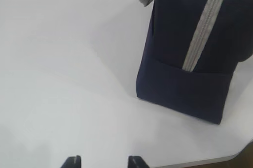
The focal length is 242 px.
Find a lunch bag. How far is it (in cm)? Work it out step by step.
Location: (188, 64)
Endpoints: (145, 42), (238, 62)
Size in the image = sqrt((238 - 145)^2 + (62 - 42)^2) = 95 px
Physical size ≈ 11.7 cm
Depth = focal length * physical size / size in the image = 242 * 11.7 / 95 = 29.8 cm
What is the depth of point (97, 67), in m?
0.470
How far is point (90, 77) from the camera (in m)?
0.456
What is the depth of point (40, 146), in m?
0.376
